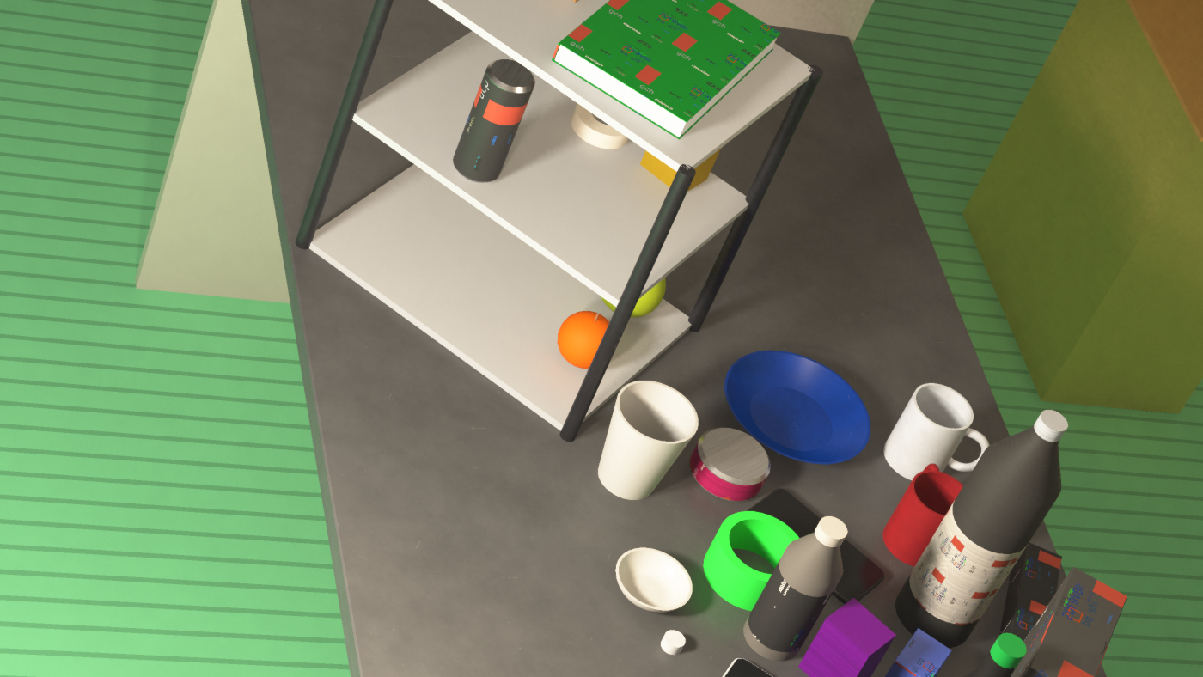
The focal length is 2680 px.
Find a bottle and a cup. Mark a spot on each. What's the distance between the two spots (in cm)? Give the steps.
Bottle: pixel (984, 533), depth ≈ 275.5 cm
Cup: pixel (644, 437), depth ≈ 279.8 cm
Difference across the image ≈ 36.1 cm
Depth difference = 279.8 − 275.5 = 4.3 cm
Straight-line distance = √(difference across the image² + depth difference²) = √(36.1² + 4.3²) = 36.4 cm
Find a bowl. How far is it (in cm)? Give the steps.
Position in the image: (653, 580)
Opposite edges: (617, 580), (690, 580)
Span in pixels = 690 − 617 = 73 px
True span ≈ 7.7 cm
Distance = focal length × true span ÷ span in pixels = 2680 × 7.7 ÷ 73 = 282.7 cm
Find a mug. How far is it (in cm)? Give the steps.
Position in the image: (919, 514)
Opposite edges: (894, 555), (943, 473)
Span in pixels = √((943 − 894)² + (555 − 473)²) = 96 px
True span ≈ 10.6 cm
Distance = focal length × true span ÷ span in pixels = 2680 × 10.6 ÷ 96 = 295.9 cm
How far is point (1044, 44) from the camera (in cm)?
498.9
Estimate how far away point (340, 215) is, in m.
3.05
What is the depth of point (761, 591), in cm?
279.5
